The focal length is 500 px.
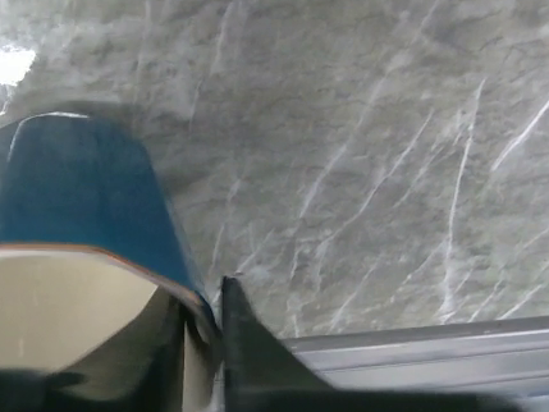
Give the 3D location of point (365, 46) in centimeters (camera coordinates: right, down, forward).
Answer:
(3.6, -6.4, 20.9)

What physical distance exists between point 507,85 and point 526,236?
0.309ft

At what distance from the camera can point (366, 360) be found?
30.7 cm

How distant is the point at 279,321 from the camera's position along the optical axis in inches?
10.89

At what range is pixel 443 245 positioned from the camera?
27.6 centimetres

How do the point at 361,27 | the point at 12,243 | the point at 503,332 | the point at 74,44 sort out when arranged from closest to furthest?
the point at 12,243, the point at 74,44, the point at 361,27, the point at 503,332

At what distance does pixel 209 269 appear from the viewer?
0.247 m

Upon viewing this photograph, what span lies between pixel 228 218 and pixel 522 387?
0.263 meters

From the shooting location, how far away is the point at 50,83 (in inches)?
7.31

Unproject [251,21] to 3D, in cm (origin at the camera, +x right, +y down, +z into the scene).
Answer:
(-0.9, -7.0, 19.3)

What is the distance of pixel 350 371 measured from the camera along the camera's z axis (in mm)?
309

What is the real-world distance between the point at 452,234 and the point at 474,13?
11.2 centimetres

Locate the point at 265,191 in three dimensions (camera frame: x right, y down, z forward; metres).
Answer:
(-0.004, -0.007, 0.232)

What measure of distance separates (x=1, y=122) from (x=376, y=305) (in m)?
0.211

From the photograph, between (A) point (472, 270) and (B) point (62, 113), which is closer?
(B) point (62, 113)

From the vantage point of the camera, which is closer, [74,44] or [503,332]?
[74,44]

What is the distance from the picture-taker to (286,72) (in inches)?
8.13

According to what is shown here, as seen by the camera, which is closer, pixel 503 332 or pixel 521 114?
pixel 521 114

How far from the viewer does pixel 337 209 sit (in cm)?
24.7

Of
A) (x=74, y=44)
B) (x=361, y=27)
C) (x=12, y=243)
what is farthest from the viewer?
(x=361, y=27)

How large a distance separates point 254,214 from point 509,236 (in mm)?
146

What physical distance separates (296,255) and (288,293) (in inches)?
0.99

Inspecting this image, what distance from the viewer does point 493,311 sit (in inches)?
12.34
